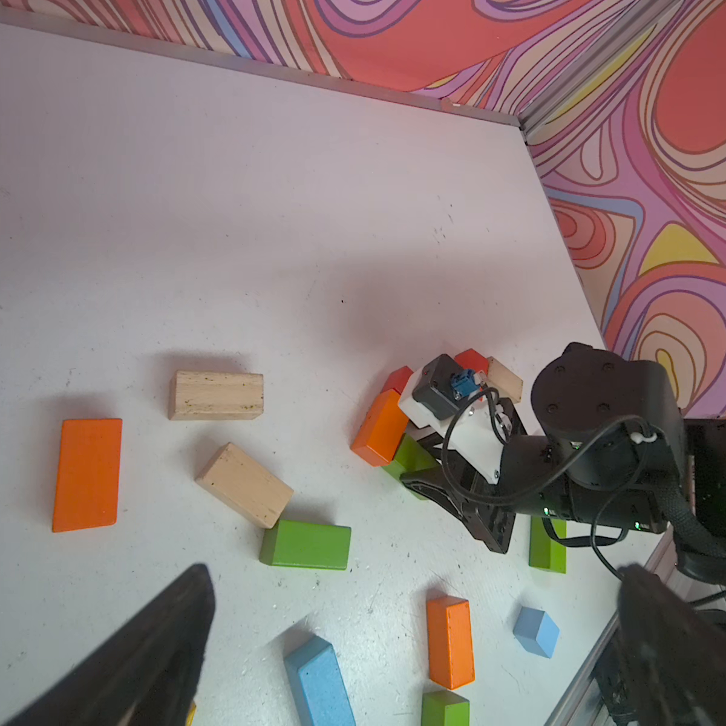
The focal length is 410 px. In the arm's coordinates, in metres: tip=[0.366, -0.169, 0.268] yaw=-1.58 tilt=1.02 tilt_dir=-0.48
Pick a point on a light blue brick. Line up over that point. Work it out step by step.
Light blue brick: pixel (538, 633)
Spot straight below the gripper: (195, 551)
Gap right in the picture ≈ 0.324 m
Gap up in the picture ≈ -0.076 m
Picture right, in the arm's axes = (cos(yaw), sin(yaw)) = (cos(-1.58), sin(-1.58)) = (-0.009, -1.000)
Picture up, in the arm's axes = (-sin(yaw), cos(yaw)) = (1.000, -0.009)
Move = gap right × picture right + gap up × picture up = 0.324 × (-0.009, -1.000) + (-0.076) × (1.000, -0.009) = (-0.079, -0.323) m
New position = tip + move = (0.366, -0.169) + (-0.079, -0.323) = (0.287, -0.492) m
Distance to move = √((-0.079)² + (-0.323)²) = 0.333 m
Lined up to begin with (within 0.02 m)? 0.333 ≥ 0.02, so no
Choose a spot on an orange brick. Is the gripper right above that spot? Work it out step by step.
Orange brick: pixel (90, 437)
Spot straight below the gripper: (195, 551)
Gap right in the picture ≈ -0.075 m
Gap up in the picture ≈ 0.061 m
Picture right, in the arm's axes = (cos(yaw), sin(yaw)) = (cos(-1.58), sin(-1.58)) = (-0.009, -1.000)
Picture up, in the arm's axes = (-sin(yaw), cos(yaw)) = (1.000, -0.009)
Move = gap right × picture right + gap up × picture up = -0.075 × (-0.009, -1.000) + 0.061 × (1.000, -0.009) = (0.062, 0.074) m
New position = tip + move = (0.366, -0.169) + (0.062, 0.074) = (0.428, -0.095) m
Distance to move = √(0.062² + 0.074²) = 0.097 m
Lined up (within 0.02 m)? 0.097 ≥ 0.02, so no
